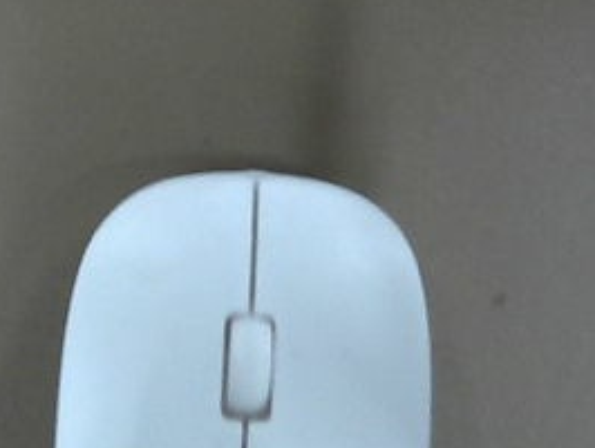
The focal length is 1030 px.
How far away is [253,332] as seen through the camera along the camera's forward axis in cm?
15.9

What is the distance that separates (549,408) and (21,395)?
92mm

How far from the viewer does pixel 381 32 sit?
16.8 cm

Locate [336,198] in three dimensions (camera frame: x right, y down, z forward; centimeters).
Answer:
(0.6, -0.4, 16.1)

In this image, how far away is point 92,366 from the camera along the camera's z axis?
0.158m

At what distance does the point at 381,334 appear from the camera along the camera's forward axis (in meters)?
0.162

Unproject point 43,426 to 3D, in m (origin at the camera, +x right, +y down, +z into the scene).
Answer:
(-0.044, 0.035, 0.179)

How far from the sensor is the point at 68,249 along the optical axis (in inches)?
6.79

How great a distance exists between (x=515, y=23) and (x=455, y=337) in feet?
0.176

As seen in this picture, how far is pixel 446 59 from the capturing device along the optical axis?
0.169 metres

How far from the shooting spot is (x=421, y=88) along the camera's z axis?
0.170 meters

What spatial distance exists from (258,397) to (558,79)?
0.071 m

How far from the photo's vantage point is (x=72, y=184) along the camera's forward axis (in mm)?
170

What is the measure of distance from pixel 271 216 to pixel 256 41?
0.029 metres

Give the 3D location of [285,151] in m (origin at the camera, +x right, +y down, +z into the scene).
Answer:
(-0.002, -0.012, 0.171)

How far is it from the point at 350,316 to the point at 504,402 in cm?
3.9

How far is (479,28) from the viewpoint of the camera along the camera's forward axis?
16.8cm
